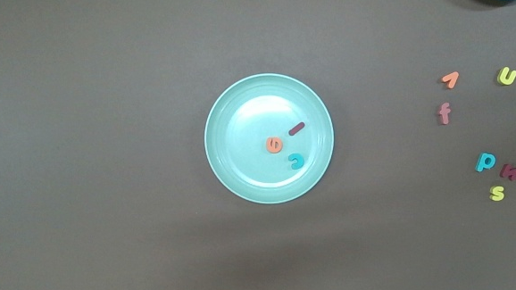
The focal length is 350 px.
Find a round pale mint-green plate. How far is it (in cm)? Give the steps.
Position in the image: (265, 105)
Edge pixels: (269, 73), (269, 203)
Apparent span = 203 - 73 = 130 px
Actual span ≈ 19.7 cm
Depth = focal length × actual span / apparent span = 350 × 19.7 / 130 = 53.0 cm
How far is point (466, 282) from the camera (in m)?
0.599
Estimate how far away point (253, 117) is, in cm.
54.0
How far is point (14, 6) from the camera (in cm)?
51.3
